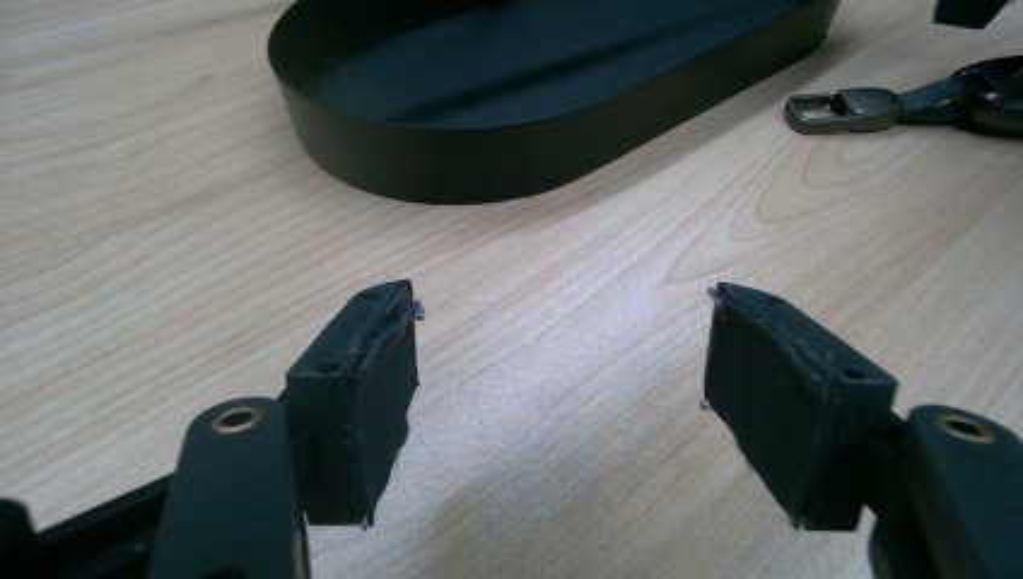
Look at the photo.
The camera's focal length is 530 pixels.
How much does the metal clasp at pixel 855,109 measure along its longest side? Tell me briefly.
Somewhere around 4.3 centimetres.
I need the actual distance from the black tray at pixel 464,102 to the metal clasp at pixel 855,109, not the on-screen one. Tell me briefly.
About 15.9 centimetres apart.
